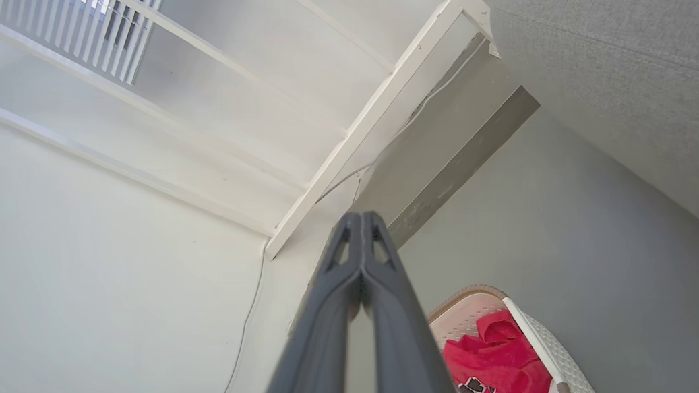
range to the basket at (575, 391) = 32.7 centimetres
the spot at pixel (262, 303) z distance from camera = 103.2 centimetres
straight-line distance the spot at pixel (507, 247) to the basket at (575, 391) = 31.1 centimetres
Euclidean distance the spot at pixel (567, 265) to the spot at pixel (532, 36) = 35.5 centimetres
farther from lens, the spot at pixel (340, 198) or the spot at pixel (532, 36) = the spot at pixel (340, 198)
